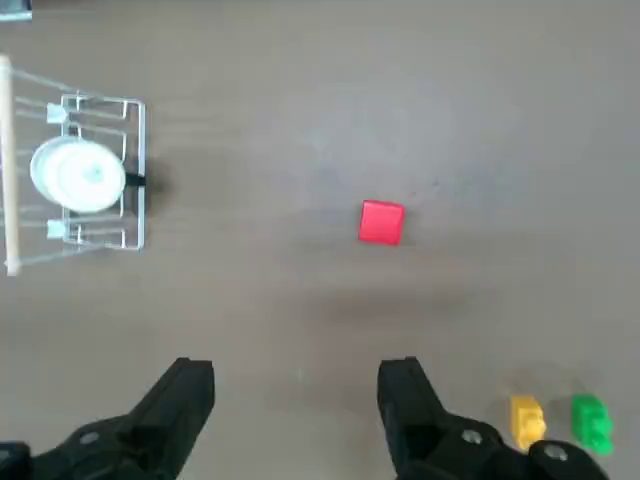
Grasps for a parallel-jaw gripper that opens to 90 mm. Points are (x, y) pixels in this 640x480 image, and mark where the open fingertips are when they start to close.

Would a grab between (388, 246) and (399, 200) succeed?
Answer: Yes

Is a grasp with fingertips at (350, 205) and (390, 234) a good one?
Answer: No

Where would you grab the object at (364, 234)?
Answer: [[353, 218], [408, 225]]

